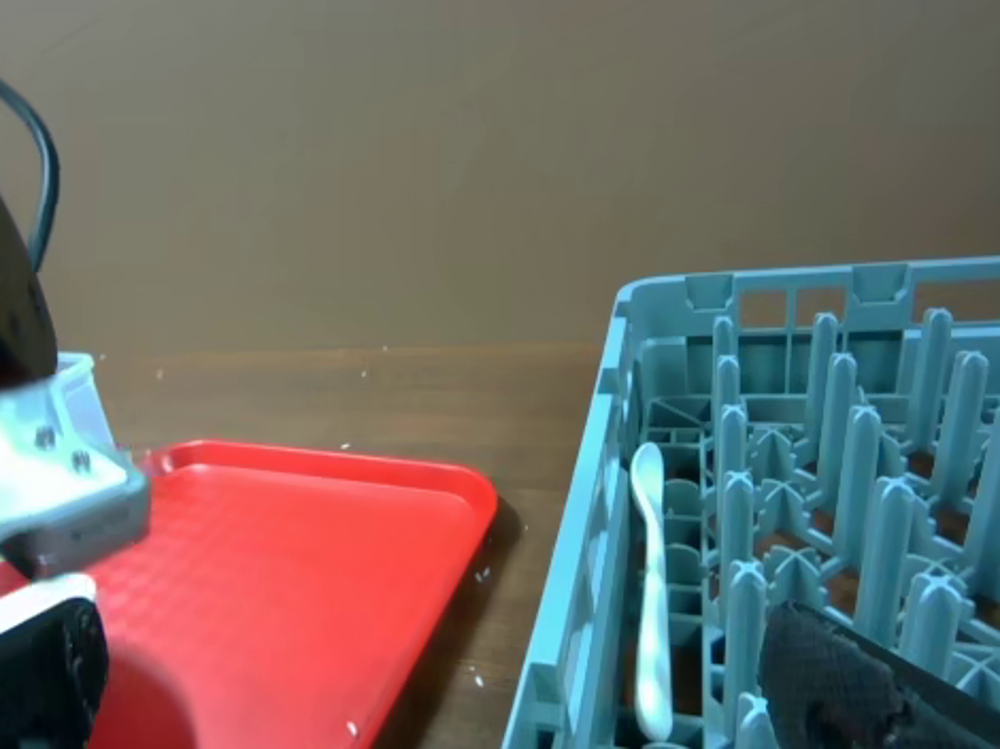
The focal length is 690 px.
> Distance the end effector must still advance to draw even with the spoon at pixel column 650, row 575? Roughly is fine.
about 0.16 metres
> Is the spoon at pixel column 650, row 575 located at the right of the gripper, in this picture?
yes
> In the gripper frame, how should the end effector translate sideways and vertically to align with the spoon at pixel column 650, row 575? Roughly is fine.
0.09 metres right, 0.13 metres down
